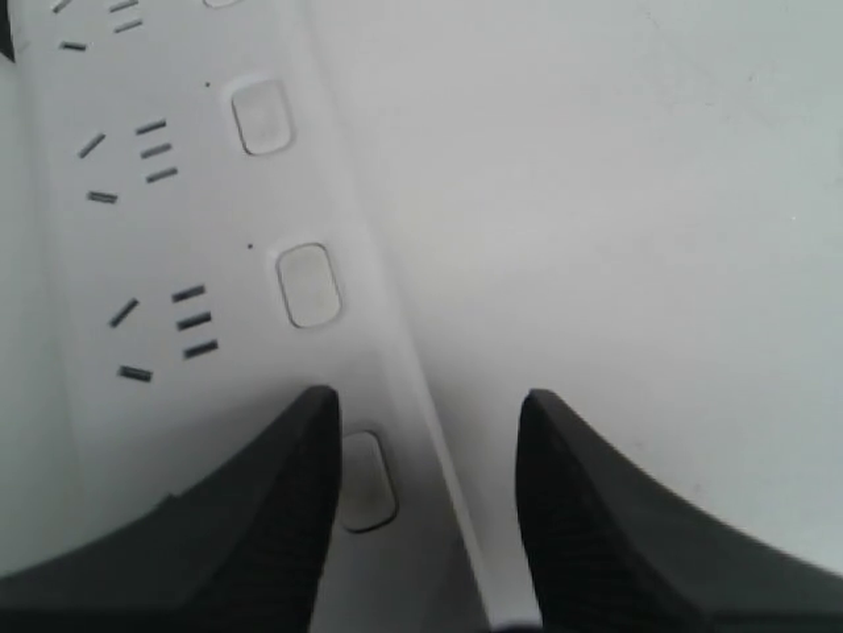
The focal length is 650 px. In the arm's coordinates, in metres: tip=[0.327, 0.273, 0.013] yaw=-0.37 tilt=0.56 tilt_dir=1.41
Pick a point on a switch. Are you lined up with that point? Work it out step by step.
Switch: pixel (366, 482)
Spot straight below the gripper: (429, 471)
Error right in the picture ~ -0.011 m
Error up in the picture ~ -0.001 m
Picture right, in the arm's axes = (cos(yaw), sin(yaw)) = (cos(-0.37), sin(-0.37)) = (0.932, -0.362)
Picture up, in the arm's axes = (-sin(yaw), cos(yaw)) = (0.362, 0.932)
Move = error right * picture right + error up * picture up = -0.011 * (0.932, -0.362) + (-0.001) * (0.362, 0.932) = (-0.011, 0.003) m
Goal = tip + move = (0.327, 0.273) + (-0.011, 0.003) = (0.316, 0.276) m
Distance to move = sqrt((-0.011)**2 + 0.003**2) = 0.011 m
Lined up (within 0.02 m)? 0.011 < 0.02, so yes
